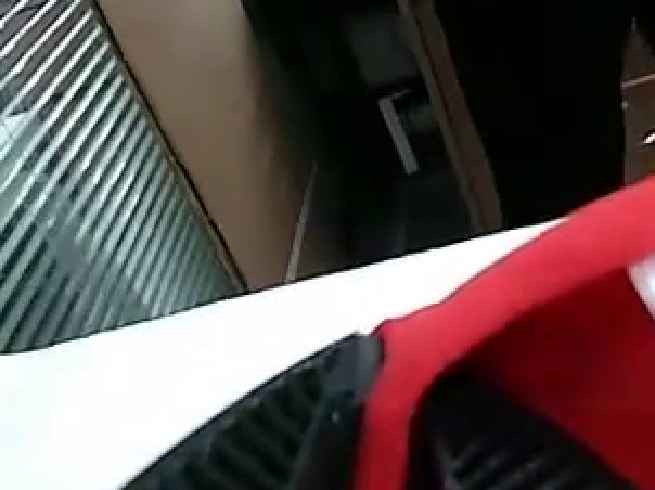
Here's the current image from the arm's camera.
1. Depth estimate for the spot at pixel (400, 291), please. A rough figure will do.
64 centimetres.
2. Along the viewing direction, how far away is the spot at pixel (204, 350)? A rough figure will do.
66 centimetres.
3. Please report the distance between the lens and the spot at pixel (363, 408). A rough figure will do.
12 centimetres.
